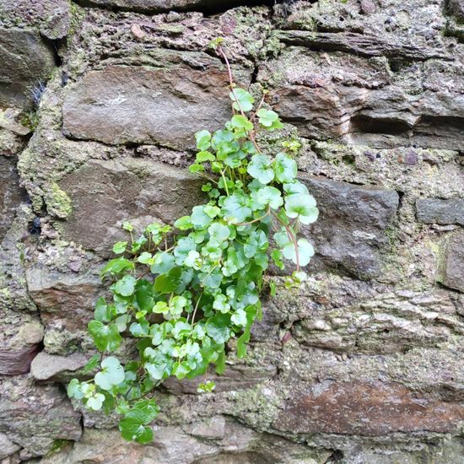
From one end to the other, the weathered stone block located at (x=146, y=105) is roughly 178 mm.
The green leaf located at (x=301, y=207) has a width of 36 mm.
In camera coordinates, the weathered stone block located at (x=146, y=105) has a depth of 536 mm.
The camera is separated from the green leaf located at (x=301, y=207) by 485 mm.
